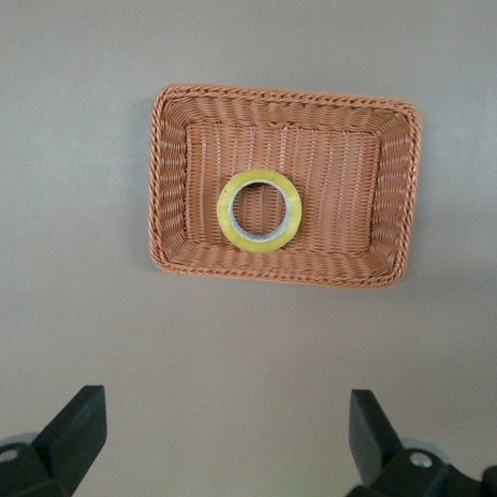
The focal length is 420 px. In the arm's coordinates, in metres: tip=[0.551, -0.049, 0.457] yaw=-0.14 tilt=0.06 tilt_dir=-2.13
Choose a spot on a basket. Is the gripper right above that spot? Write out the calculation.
Basket: at (283, 97)
Where the gripper would land: (254, 255)
Gap right in the image: about 0.042 m
Gap up in the image: about 0.208 m
Image right, in the arm's axes = (cos(yaw), sin(yaw)) = (cos(-0.14), sin(-0.14)) = (0.990, -0.140)
Image up, in the arm's axes = (-sin(yaw), cos(yaw)) = (0.140, 0.990)
Move = gap right * image right + gap up * image up = 0.042 * (0.990, -0.140) + 0.208 * (0.140, 0.990) = (0.071, 0.200) m
Goal = tip + move = (0.551, -0.049) + (0.071, 0.200) = (0.622, 0.151) m
Distance to move = sqrt(0.071^2 + 0.200^2) = 0.212 m
Lined up (within 0.02 m)? 0.212 >= 0.02, so no
